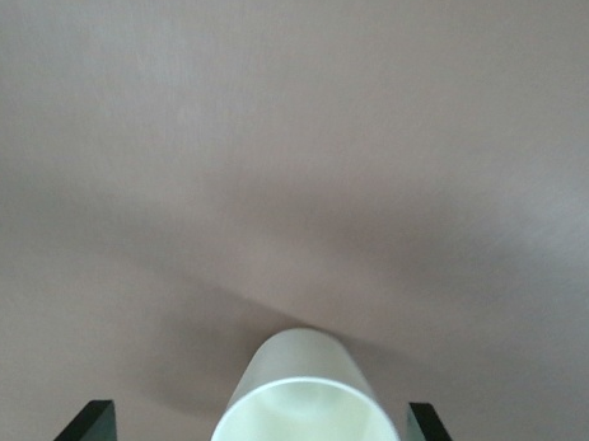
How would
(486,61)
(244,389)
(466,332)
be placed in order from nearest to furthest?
1. (244,389)
2. (486,61)
3. (466,332)

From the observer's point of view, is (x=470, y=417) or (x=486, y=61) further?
(x=470, y=417)

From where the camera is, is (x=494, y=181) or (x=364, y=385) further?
(x=494, y=181)

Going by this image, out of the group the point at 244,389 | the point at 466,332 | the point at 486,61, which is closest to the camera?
the point at 244,389

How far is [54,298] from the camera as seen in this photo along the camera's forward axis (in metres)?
0.264

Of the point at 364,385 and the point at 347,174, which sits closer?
the point at 364,385

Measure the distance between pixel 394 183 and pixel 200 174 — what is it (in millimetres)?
100

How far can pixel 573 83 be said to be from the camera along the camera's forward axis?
249 mm

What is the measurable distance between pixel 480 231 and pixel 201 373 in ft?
0.556

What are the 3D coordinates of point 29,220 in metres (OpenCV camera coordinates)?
(-0.139, 0.000, 0.258)

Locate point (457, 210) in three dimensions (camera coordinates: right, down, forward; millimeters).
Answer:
(85, -5, 258)

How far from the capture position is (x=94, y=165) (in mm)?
254

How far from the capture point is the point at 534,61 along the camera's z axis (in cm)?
24.7

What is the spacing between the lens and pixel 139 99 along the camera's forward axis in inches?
9.81

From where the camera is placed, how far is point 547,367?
0.271 meters

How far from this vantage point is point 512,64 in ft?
0.812

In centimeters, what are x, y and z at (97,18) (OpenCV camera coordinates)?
(-9.6, -9.9, 24.3)

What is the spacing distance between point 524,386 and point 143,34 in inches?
10.89

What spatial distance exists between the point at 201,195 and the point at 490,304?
0.165 m

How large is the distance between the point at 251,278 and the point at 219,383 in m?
0.063

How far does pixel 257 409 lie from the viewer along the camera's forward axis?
0.262m

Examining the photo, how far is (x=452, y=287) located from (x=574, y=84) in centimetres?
11.9

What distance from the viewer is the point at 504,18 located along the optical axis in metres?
0.244
